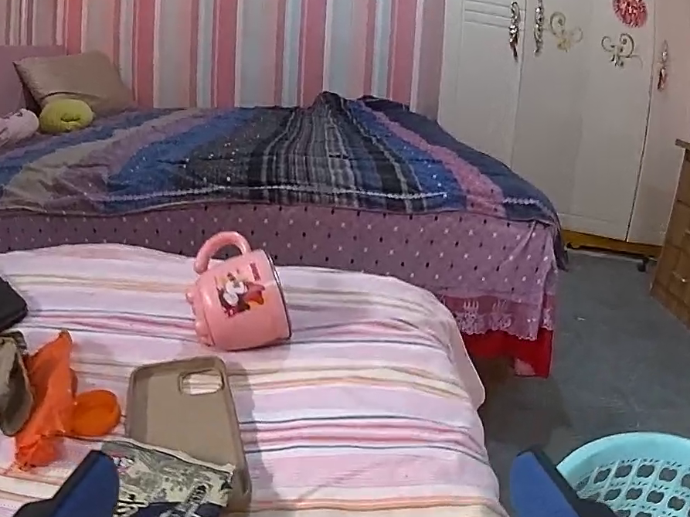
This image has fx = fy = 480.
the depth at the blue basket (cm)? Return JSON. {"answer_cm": 27.9}
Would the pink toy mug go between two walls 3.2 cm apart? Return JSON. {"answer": false}
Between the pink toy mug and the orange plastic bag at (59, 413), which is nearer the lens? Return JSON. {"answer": "orange plastic bag"}
